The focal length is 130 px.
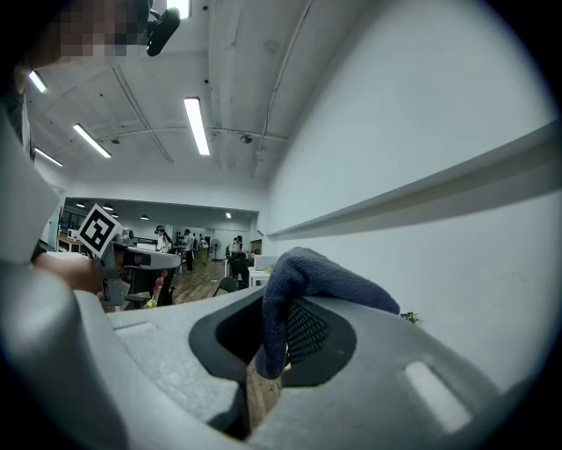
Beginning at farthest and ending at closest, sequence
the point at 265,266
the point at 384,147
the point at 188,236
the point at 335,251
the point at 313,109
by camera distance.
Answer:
the point at 188,236
the point at 265,266
the point at 313,109
the point at 335,251
the point at 384,147

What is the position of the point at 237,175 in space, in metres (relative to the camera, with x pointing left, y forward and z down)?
(1.072, 3.296, -1.234)

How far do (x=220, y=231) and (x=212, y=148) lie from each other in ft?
9.352

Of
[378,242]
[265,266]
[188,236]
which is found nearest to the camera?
[378,242]

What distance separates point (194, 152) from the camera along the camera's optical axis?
8.605ft

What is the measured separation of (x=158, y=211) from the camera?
3.846 metres

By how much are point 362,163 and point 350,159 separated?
0.369 feet

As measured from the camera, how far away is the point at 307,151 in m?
1.374

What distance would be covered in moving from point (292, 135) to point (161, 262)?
7.392 ft

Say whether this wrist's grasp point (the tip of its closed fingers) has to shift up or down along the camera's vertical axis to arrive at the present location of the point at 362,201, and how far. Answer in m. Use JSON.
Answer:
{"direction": "up", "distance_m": 0.173}

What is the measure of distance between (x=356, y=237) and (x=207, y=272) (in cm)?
484.6

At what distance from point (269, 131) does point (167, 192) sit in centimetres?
285.6

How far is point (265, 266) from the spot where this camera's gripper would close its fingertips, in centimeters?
231.9

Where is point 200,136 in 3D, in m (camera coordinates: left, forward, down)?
(1.215, 1.692, -1.341)

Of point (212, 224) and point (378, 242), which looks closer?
point (378, 242)

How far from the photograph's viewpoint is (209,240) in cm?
434.0

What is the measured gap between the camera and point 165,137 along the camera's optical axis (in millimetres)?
2020

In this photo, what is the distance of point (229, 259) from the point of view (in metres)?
2.601

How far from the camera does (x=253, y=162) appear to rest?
3026 mm

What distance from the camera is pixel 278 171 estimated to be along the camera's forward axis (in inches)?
97.74

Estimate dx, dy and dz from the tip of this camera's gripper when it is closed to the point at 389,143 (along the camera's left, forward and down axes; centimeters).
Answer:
(-56.5, 38.8, -44.9)

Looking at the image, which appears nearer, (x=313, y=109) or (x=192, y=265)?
(x=313, y=109)

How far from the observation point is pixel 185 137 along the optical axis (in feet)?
6.993

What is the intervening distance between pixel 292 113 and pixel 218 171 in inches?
92.94

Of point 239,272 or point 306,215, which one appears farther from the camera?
point 239,272

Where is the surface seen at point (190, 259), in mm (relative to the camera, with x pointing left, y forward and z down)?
(3081, 4109, 1315)

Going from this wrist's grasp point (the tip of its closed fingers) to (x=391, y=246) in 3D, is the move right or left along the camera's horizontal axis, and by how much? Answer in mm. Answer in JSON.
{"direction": "right", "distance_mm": 659}
